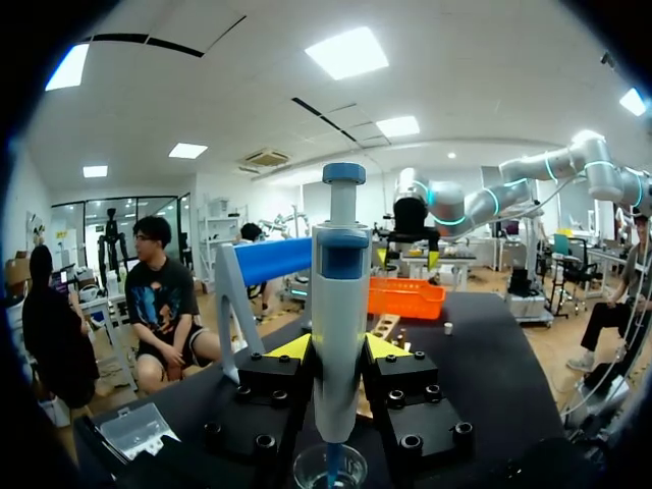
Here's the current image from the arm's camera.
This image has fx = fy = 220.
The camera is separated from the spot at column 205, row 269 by 412 cm.
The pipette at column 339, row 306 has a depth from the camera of 9 cm.
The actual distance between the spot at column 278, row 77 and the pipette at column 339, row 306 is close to 239 cm.
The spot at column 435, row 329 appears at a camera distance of 53 cm.
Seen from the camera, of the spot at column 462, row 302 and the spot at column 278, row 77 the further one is the spot at column 278, row 77.
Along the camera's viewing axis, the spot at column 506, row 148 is 275 cm out.
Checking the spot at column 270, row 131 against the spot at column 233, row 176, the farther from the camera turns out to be the spot at column 233, row 176.
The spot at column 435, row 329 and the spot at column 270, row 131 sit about 336 cm from each other.
